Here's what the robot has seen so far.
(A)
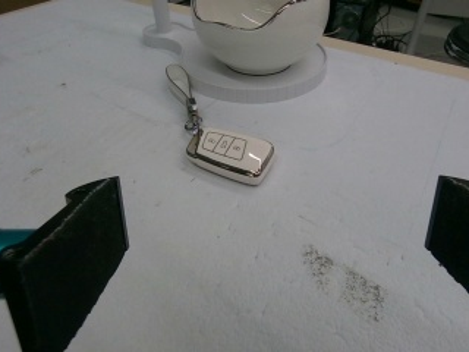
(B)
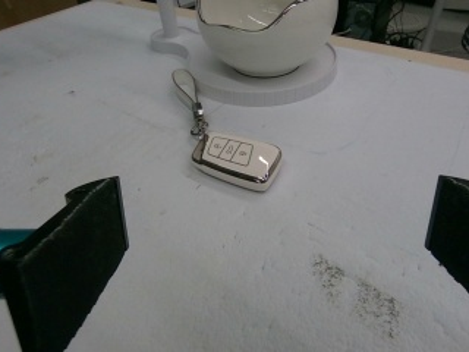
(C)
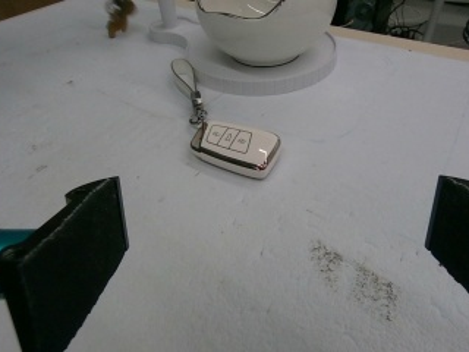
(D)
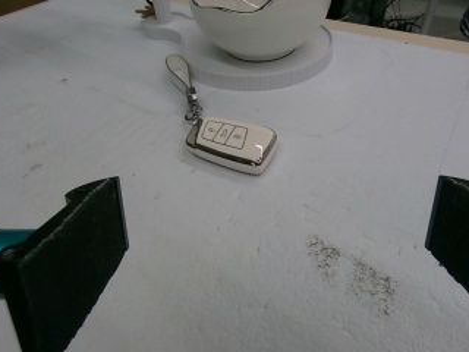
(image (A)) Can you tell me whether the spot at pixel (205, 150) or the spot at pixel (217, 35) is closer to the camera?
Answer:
the spot at pixel (205, 150)
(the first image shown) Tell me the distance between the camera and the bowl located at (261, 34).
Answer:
around 27.1 cm
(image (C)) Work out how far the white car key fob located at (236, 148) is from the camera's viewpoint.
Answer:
around 22.5 cm
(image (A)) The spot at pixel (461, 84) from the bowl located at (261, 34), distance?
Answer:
around 22.7 cm
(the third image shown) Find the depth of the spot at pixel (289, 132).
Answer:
around 25.9 cm
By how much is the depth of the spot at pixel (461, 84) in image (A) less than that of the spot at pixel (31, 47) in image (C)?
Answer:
11.0 cm
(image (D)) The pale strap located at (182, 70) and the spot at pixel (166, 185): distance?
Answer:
around 14.0 cm
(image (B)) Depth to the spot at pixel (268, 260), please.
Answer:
around 18.4 cm
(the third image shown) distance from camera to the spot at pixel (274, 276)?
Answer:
around 17.1 cm
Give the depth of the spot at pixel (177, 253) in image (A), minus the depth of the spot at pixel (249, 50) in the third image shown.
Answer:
-9.6 cm
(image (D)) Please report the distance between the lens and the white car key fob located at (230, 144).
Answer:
around 22.3 cm
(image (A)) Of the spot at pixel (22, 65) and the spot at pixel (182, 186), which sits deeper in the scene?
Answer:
the spot at pixel (22, 65)
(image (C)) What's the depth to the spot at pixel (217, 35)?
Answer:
around 29.2 cm
